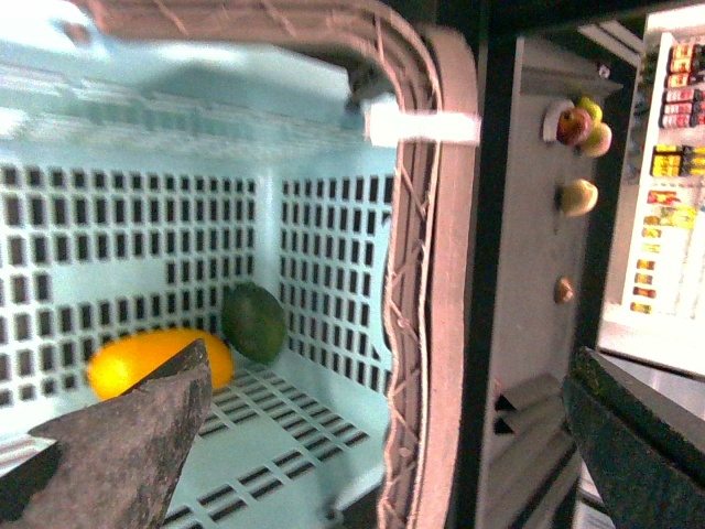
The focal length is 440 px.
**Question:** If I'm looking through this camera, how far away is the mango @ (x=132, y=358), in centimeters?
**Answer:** 34.5

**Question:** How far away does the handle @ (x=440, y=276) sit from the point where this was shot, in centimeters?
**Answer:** 14.0

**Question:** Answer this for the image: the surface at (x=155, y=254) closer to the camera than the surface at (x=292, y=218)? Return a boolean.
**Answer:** true

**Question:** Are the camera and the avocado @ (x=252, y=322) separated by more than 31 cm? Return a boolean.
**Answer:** true

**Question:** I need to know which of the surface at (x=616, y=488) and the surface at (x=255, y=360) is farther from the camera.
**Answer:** surface at (x=255, y=360)

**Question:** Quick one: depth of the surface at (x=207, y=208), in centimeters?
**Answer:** 40.0

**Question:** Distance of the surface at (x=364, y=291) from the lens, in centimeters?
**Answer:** 38.8

